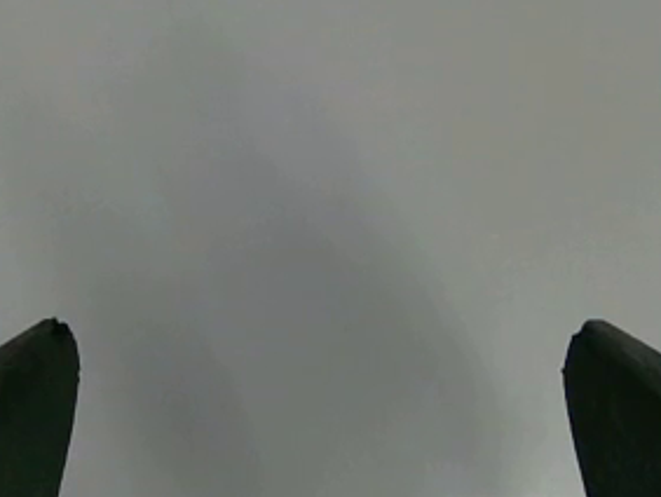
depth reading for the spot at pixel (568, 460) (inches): 14
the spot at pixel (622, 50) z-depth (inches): 15
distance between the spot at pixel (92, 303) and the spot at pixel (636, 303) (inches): 9
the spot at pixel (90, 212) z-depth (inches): 15
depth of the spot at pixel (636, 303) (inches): 14
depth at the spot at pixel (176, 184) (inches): 15
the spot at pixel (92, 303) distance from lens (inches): 15
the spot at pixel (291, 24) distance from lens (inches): 16
